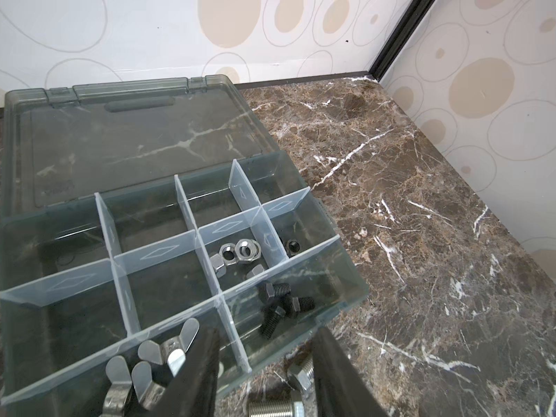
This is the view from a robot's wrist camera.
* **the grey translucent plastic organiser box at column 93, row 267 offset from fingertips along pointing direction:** 9.0cm
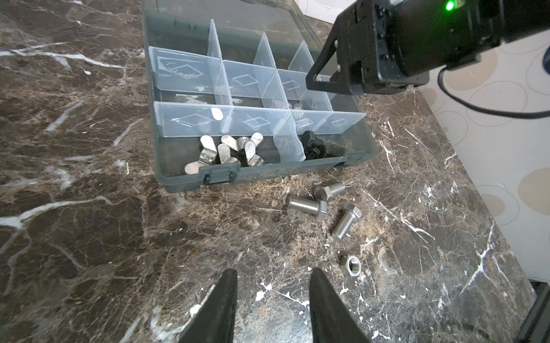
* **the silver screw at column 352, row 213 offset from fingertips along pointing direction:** 15.2cm
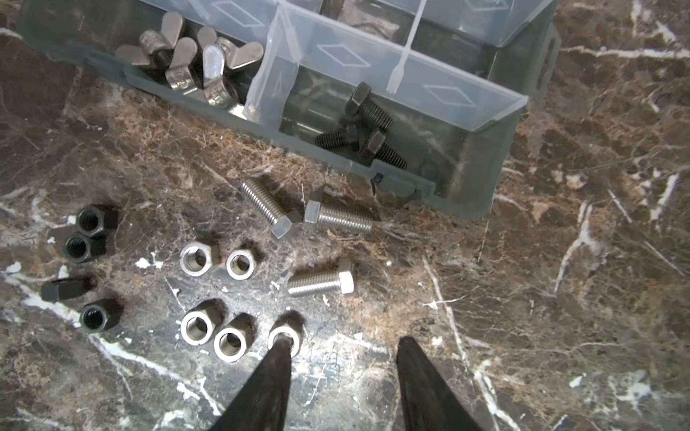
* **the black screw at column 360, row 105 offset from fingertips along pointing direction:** 12.1cm
